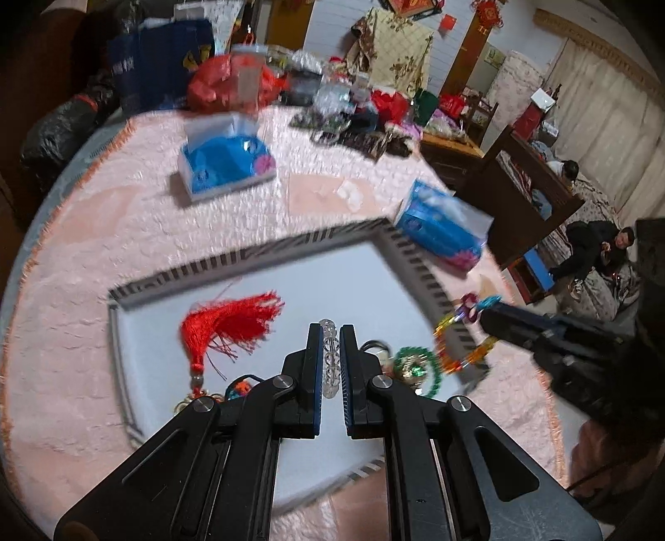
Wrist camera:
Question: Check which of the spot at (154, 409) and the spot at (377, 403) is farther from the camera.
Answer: The spot at (154, 409) is the farther one.

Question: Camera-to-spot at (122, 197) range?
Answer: Looks like 28.1 centimeters.

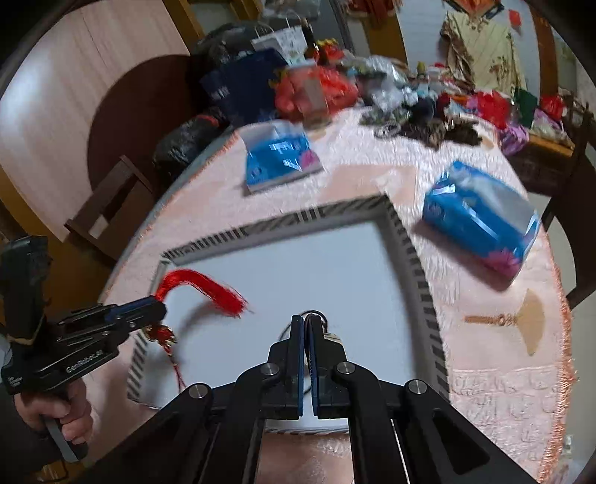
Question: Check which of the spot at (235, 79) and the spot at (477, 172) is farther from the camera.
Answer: The spot at (235, 79) is the farther one.

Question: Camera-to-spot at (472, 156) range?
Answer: Looks like 29.2 centimeters.

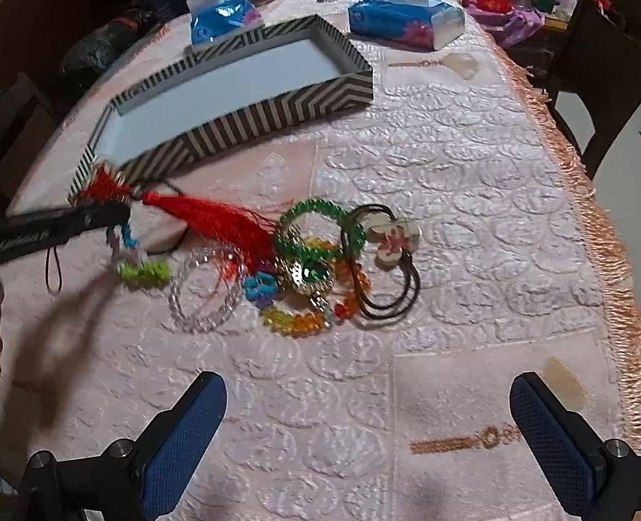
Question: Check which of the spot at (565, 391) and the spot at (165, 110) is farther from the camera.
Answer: The spot at (165, 110) is the farther one.

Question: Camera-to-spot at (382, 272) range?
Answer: Looks like 20.7 centimeters.

